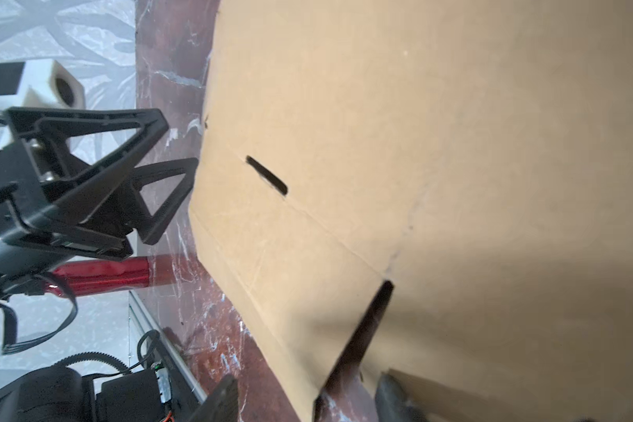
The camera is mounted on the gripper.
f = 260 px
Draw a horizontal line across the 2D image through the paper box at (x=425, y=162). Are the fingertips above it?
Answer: no
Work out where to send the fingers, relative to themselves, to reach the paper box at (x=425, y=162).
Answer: 0.038 m to the right, 0.070 m up and 0.019 m forward
